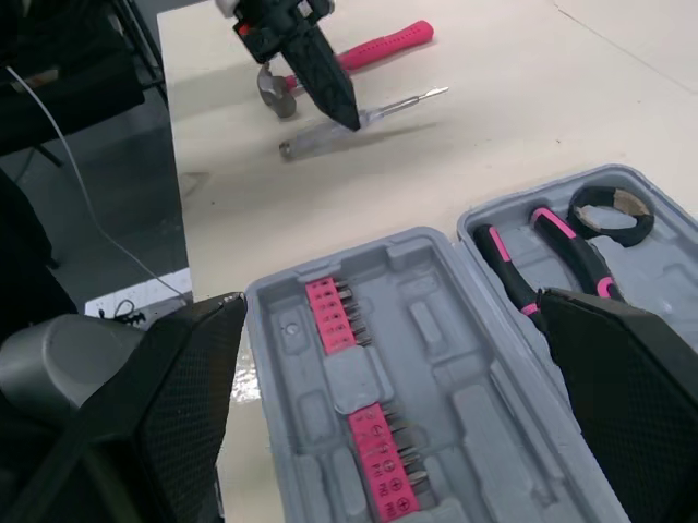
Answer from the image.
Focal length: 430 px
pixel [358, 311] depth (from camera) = 23.8 cm
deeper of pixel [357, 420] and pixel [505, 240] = pixel [505, 240]
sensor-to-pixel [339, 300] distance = 23.8 cm
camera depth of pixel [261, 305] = 24.3 cm
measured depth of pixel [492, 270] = 24.0 cm
